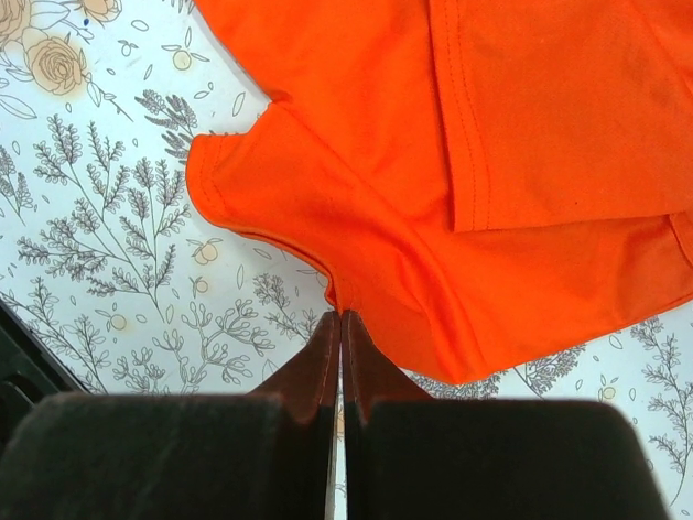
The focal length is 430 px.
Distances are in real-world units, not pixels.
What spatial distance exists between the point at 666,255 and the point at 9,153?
1.161 feet

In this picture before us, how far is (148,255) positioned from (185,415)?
0.229 meters

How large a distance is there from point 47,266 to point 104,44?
0.124 meters

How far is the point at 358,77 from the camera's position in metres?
0.215

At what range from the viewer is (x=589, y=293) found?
0.776 feet

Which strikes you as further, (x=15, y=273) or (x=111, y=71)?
(x=15, y=273)

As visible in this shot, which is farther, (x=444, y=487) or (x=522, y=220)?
(x=522, y=220)

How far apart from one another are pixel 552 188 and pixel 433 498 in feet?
0.730

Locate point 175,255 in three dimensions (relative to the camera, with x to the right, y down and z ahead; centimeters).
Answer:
(-9.5, -0.3, 23.9)

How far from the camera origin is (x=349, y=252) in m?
0.217

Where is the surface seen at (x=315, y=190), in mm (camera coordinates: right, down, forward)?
(-15, -35, 215)

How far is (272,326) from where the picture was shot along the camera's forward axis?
0.813ft

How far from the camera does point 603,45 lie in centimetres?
20.8

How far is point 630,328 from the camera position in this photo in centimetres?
24.6

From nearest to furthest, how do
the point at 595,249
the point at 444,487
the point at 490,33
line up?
the point at 444,487 → the point at 490,33 → the point at 595,249

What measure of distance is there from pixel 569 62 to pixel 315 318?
185 millimetres

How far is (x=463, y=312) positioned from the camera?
0.231 m

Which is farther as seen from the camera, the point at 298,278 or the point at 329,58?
the point at 298,278

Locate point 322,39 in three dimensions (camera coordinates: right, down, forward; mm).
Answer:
(-12, -108, 211)

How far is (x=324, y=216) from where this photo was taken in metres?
0.217

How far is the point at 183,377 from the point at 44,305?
0.292 feet

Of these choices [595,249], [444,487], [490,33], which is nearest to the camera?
[444,487]

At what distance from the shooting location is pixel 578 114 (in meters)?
0.215
